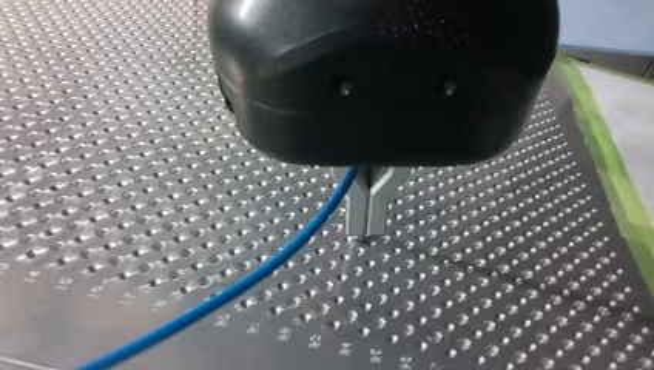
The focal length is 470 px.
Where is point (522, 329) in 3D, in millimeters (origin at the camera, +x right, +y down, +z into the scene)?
(137, 94, 340)

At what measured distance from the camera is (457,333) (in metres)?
0.33

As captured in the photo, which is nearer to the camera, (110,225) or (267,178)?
(110,225)

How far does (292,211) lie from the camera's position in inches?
14.93

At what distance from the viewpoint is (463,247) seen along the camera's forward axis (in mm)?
391

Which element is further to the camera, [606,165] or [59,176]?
[606,165]

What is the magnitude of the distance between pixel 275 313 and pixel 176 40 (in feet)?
1.26

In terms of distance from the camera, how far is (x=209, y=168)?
1.303ft

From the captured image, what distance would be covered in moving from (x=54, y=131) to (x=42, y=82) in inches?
3.09

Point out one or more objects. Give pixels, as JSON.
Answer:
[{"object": "thin blue cable", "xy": [233, 295]}]

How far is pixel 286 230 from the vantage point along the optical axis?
36.3 cm

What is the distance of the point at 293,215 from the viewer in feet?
1.24

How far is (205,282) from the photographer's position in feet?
1.03

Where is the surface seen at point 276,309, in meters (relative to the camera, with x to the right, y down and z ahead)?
(-0.037, 0.073, 0.310)

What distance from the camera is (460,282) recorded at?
0.36m

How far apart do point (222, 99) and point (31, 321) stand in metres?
0.28

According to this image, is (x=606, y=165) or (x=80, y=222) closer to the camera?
(x=80, y=222)

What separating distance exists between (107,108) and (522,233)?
0.39m
